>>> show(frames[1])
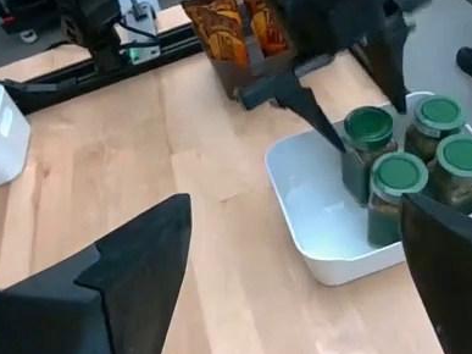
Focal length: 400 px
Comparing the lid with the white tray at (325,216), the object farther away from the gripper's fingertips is the white tray.
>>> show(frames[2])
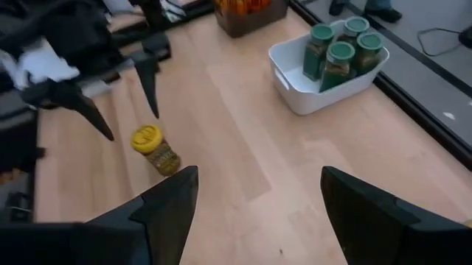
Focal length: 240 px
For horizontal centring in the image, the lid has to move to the left.
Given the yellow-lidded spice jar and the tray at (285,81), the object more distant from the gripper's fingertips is the tray.
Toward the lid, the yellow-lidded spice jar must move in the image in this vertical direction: up.
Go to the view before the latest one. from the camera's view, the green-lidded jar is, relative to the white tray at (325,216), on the right.
